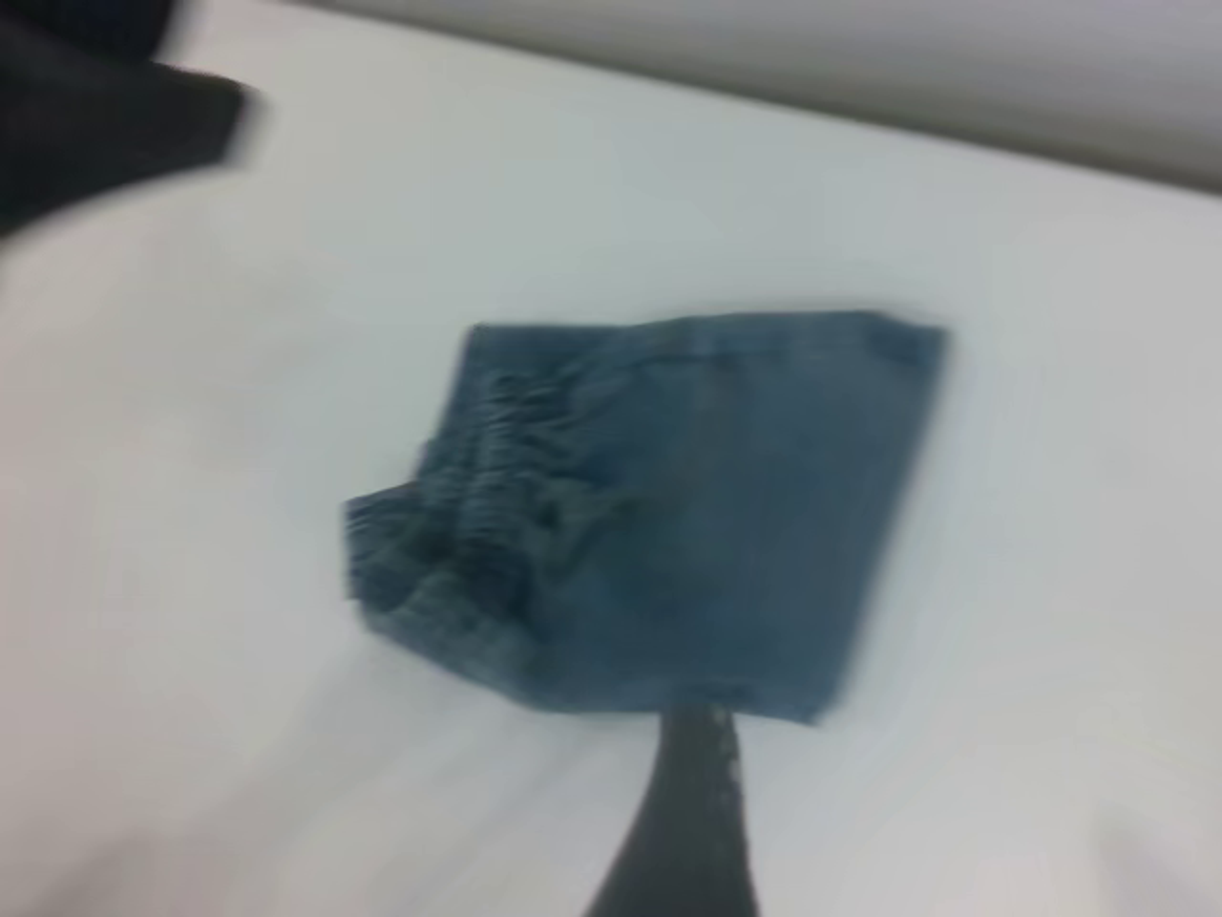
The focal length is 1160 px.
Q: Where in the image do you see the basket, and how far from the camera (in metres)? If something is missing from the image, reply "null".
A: null
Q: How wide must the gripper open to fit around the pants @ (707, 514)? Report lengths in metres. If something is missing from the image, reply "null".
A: About 0.208 meters, judging by the image.
